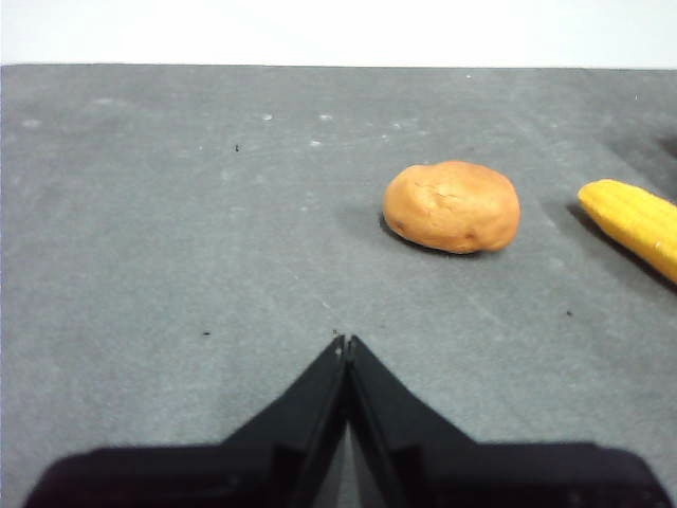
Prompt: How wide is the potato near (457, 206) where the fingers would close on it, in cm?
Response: My estimate is 6.2 centimetres.

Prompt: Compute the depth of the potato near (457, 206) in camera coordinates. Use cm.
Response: Depth: 30.7 centimetres.

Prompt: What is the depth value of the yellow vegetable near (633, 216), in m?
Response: Roughly 0.337 metres from the viewpoint.

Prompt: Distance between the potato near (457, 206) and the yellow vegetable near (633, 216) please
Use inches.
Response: Looks like 5.2 inches.

